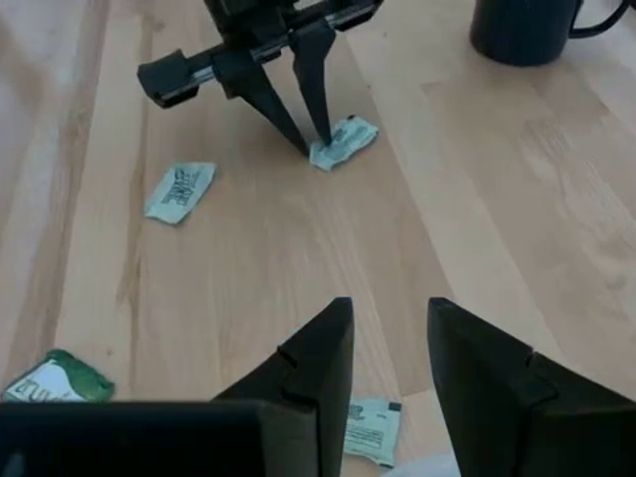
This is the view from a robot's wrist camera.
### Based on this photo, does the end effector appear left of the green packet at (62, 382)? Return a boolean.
False

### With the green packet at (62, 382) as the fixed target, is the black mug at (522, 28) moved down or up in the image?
Down.

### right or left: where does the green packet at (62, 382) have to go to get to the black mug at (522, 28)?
Right.

